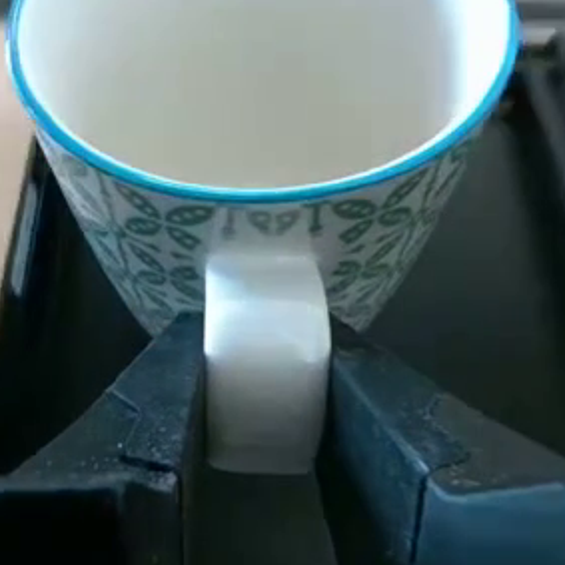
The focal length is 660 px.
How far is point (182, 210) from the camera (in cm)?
9.8
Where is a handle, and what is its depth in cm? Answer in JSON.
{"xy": [266, 330], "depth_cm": 9.0}
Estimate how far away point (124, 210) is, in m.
0.104
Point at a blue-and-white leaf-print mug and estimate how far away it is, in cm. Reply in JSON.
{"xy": [262, 26], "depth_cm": 14.9}
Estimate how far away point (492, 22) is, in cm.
11.5
